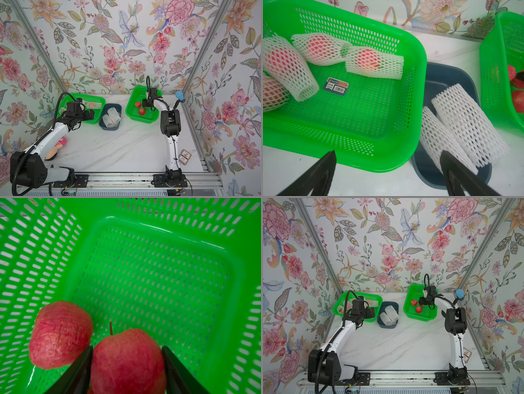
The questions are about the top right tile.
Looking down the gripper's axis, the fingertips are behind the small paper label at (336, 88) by 18.9 centimeters.
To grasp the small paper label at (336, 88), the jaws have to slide left.
